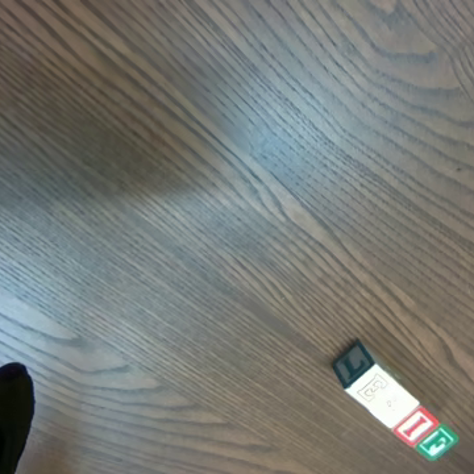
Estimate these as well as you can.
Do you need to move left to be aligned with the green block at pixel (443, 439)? No.
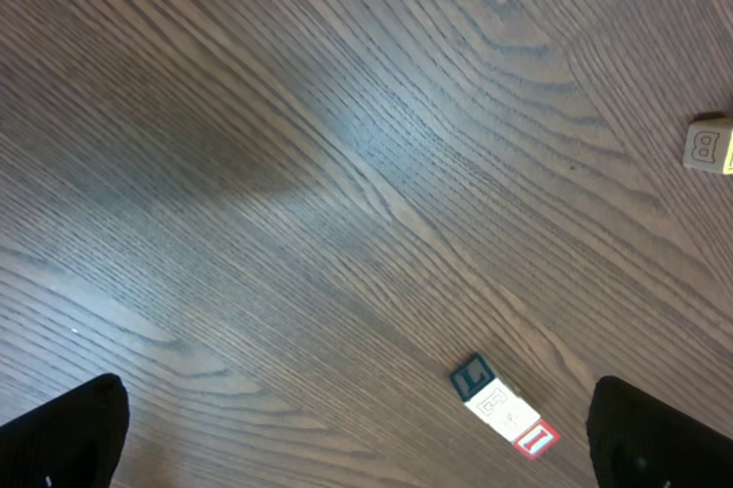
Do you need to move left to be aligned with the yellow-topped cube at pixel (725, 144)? No.
